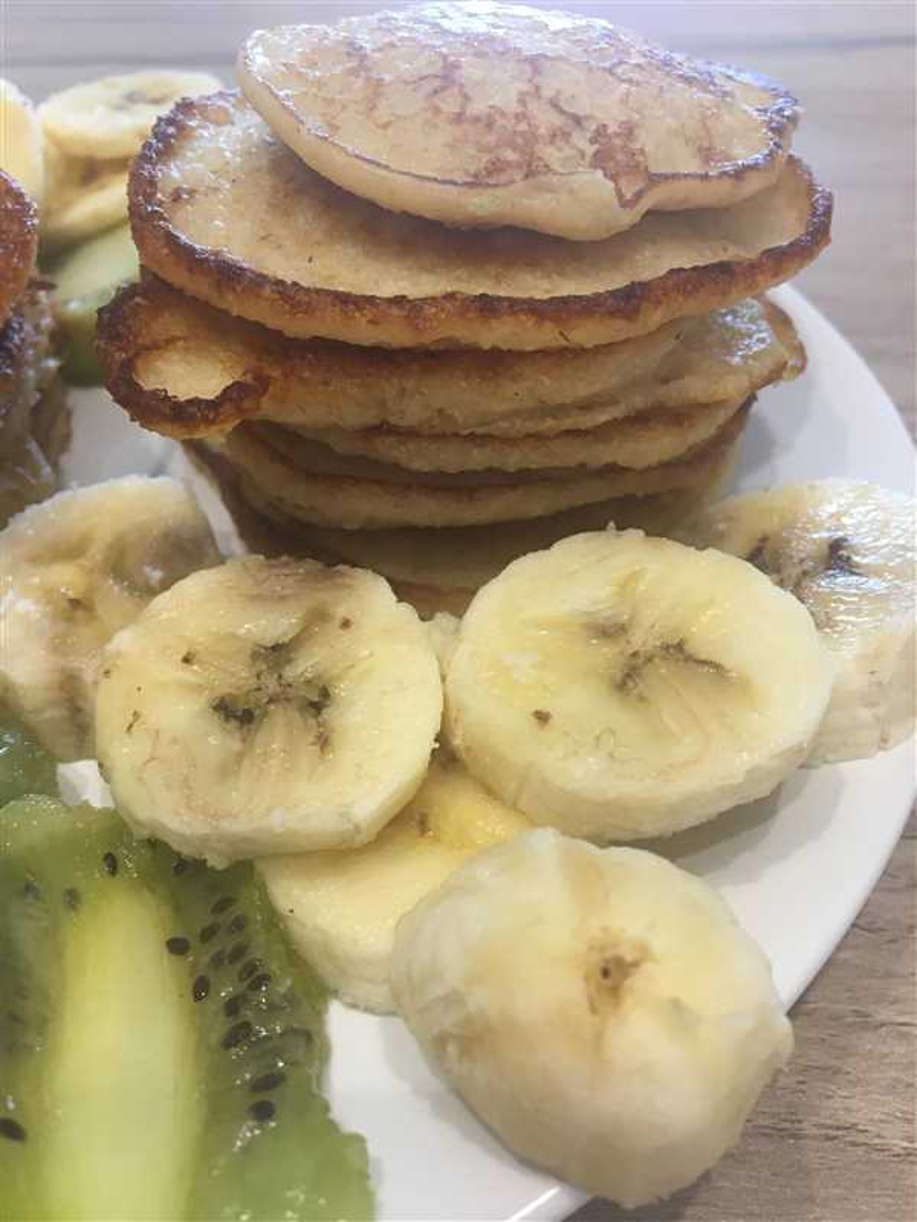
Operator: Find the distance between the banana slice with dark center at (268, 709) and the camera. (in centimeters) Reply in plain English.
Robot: About 16.7 centimeters from the camera.
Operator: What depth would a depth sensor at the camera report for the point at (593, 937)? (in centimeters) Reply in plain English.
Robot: I'd say 14.1 centimeters.
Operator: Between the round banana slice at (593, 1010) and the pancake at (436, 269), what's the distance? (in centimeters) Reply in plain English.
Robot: 7.6 centimeters
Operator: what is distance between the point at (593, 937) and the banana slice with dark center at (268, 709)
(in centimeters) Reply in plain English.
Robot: roughly 4.2 centimeters
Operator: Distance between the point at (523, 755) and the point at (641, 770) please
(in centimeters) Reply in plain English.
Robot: Estimated: 1.1 centimeters.
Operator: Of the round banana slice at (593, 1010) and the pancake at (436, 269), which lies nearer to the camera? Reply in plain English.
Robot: Should be the round banana slice.
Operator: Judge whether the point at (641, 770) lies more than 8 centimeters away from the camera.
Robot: Yep
